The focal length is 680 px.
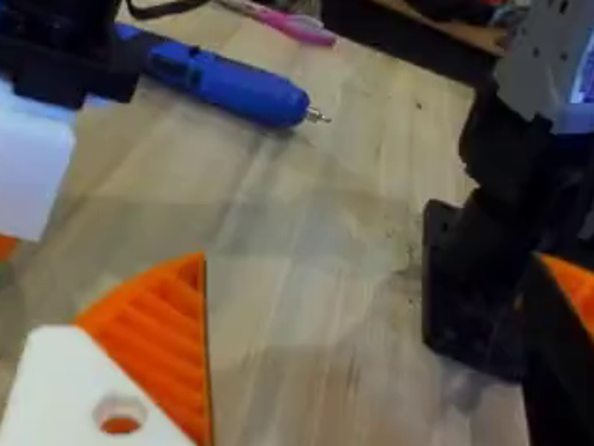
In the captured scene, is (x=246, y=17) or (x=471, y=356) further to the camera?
(x=246, y=17)

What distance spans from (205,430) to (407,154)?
62.9cm

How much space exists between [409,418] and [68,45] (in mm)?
276

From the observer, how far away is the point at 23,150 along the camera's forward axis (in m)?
0.262

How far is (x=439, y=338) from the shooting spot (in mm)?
461

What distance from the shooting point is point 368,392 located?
0.404 metres

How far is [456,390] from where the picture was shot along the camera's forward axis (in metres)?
0.436

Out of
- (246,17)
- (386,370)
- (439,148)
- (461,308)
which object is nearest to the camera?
(386,370)

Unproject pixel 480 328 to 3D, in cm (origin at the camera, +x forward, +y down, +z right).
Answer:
(47.5, 7.1, 12.1)

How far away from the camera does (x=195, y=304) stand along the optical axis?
14.3 cm

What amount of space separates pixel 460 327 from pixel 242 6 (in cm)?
58.2

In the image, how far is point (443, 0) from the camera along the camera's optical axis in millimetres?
1933

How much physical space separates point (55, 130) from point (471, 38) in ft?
5.941

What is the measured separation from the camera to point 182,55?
0.620 m

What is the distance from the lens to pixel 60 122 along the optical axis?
26.6cm

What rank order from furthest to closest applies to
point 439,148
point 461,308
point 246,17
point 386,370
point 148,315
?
1. point 246,17
2. point 439,148
3. point 461,308
4. point 386,370
5. point 148,315

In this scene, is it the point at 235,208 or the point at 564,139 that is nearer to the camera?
the point at 564,139

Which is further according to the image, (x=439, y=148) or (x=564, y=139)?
(x=439, y=148)

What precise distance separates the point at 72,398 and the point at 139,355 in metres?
0.018

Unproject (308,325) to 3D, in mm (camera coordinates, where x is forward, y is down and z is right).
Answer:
(435, 65, 7)

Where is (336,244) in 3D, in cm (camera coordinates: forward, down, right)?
(52.5, 1.7, 2.9)

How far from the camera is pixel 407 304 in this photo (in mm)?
495
